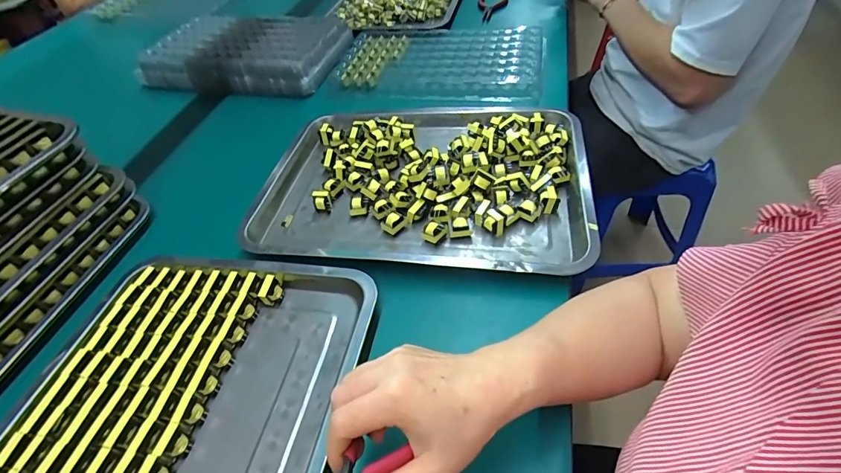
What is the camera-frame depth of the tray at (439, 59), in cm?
72.9
